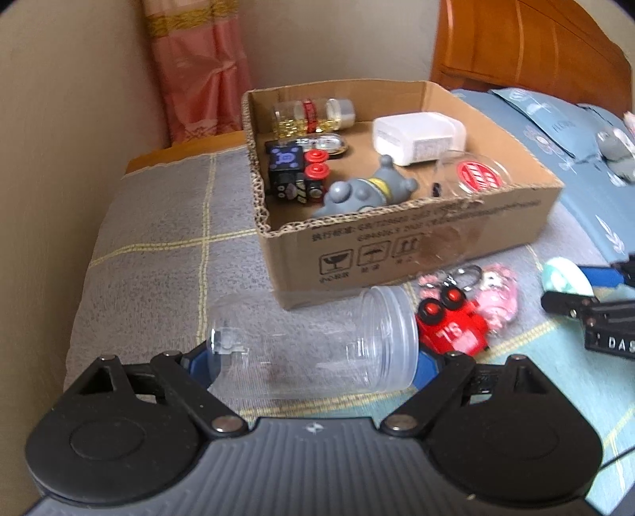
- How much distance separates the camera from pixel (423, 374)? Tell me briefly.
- Maybe 10.7 centimetres.
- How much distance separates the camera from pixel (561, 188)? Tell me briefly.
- Maybe 17.6 centimetres.
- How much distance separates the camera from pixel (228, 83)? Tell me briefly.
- Maybe 60.9 centimetres.
